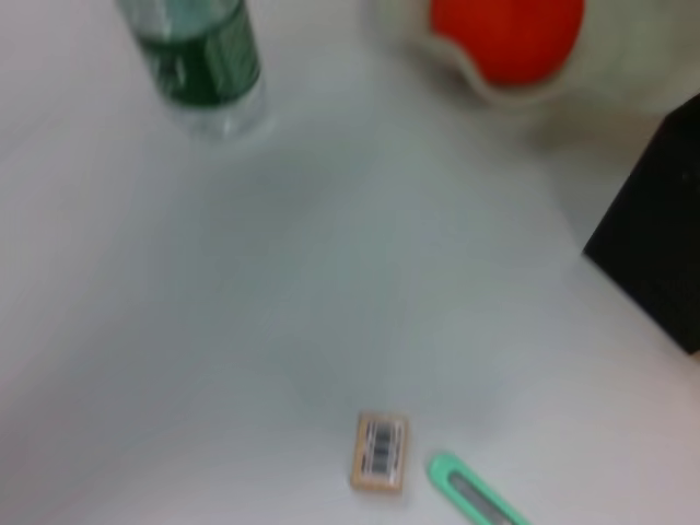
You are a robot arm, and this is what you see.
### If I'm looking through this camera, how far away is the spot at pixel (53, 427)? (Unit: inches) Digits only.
12.2

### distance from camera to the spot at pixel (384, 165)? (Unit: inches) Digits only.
14.6

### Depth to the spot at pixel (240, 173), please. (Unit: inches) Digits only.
14.6

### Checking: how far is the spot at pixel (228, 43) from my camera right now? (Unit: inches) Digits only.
12.6

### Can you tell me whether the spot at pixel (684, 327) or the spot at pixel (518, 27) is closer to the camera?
spot at pixel (684, 327)

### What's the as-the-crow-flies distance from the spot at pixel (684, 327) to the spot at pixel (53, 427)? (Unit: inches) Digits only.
11.6

